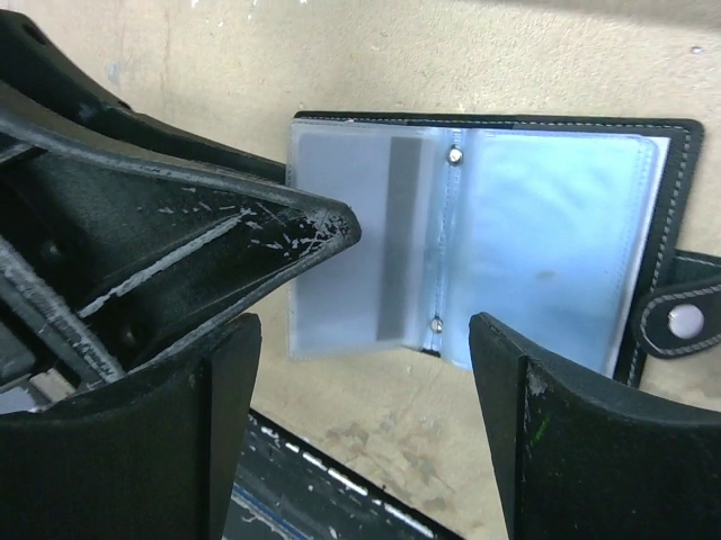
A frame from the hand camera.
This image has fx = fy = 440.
the card holder at (522, 224) approach depth from the fingertips = 34 mm
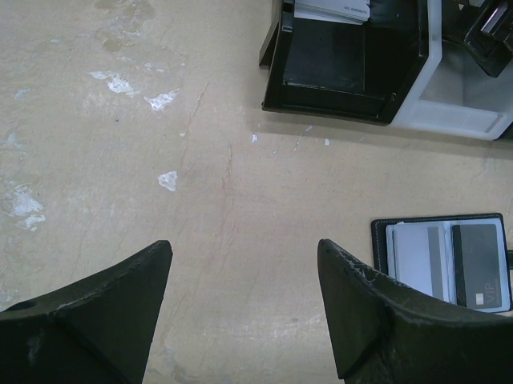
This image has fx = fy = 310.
the black card at (474, 242) approach depth from the fingertips = 94 mm
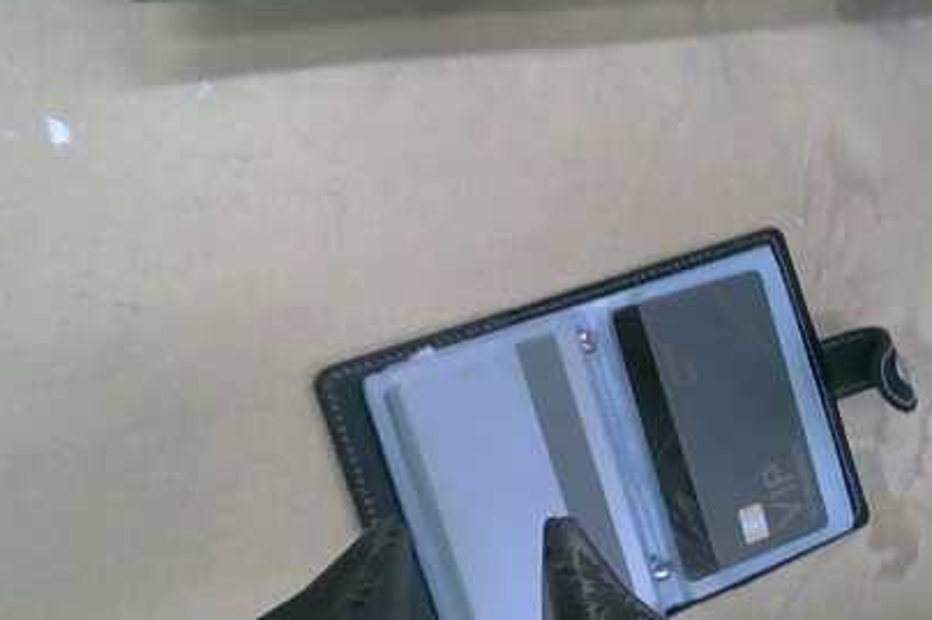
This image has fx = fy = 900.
the black card at (704, 358) approach depth from the fingertips = 109 mm
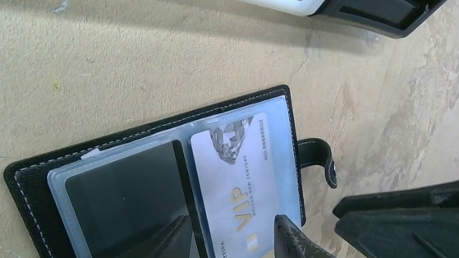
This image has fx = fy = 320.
the white credit card at (233, 155) approach depth from the fingertips = 43 mm
